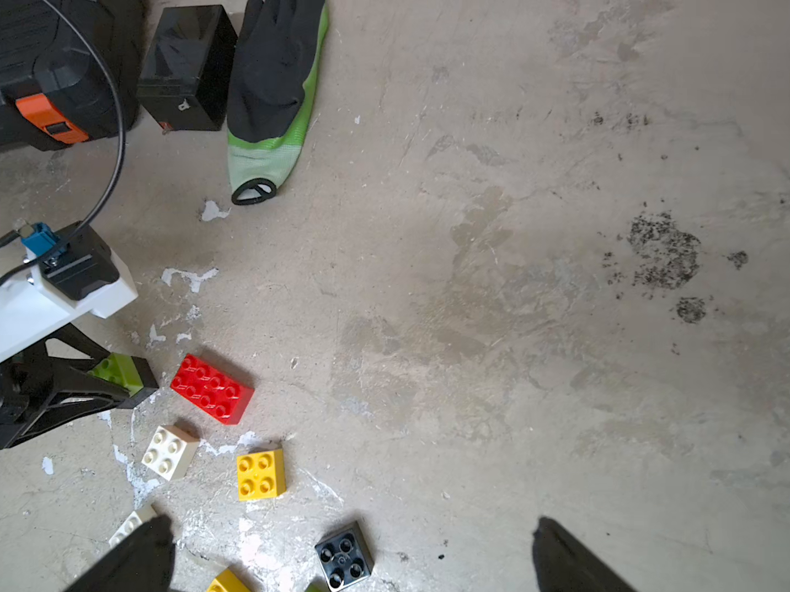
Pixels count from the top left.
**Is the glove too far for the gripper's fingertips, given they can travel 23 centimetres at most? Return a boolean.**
true

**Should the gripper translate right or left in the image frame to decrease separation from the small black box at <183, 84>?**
left

